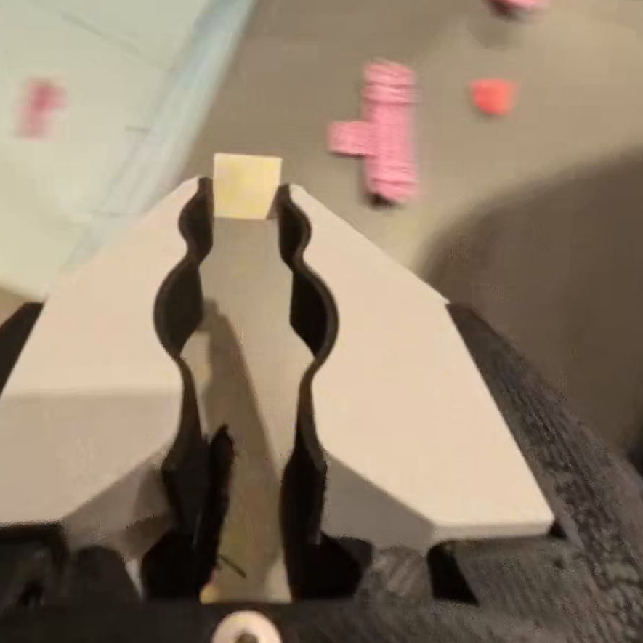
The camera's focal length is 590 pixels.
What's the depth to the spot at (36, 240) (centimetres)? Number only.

26.2

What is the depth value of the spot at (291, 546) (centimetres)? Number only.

25.3

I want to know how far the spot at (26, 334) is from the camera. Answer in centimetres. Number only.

8.5

